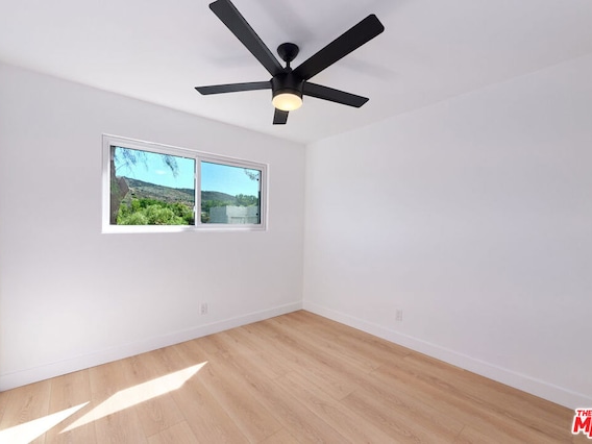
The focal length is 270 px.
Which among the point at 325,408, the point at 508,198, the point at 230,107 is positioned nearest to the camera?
the point at 325,408

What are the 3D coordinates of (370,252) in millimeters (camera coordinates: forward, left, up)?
(3307, -896, -371)

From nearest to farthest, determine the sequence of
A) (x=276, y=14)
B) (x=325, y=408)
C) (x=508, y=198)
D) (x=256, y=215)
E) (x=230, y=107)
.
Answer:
(x=276, y=14), (x=325, y=408), (x=508, y=198), (x=230, y=107), (x=256, y=215)

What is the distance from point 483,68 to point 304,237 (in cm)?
278

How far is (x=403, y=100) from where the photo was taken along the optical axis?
8.75 ft

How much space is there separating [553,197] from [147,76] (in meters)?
3.34

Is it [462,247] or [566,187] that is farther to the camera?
[462,247]

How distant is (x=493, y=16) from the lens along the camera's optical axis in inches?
62.4

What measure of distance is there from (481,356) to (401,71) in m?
2.53

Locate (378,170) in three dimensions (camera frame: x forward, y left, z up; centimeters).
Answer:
(324, -98, 61)

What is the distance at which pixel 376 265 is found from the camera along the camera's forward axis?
3.24 metres

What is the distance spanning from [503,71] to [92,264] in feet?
12.5

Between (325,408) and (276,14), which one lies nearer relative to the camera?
(276,14)

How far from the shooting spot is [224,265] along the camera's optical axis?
10.7 feet

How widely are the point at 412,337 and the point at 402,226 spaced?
1.17 metres

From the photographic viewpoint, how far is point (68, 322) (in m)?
2.26

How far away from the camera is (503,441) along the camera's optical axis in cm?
170

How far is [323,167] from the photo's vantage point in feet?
12.7

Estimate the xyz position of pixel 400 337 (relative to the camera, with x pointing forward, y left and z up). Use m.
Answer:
(2.98, -1.13, -1.25)

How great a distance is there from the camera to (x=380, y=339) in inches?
123

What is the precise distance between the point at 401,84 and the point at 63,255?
323 centimetres

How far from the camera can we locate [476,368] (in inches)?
96.6

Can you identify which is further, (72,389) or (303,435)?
(72,389)
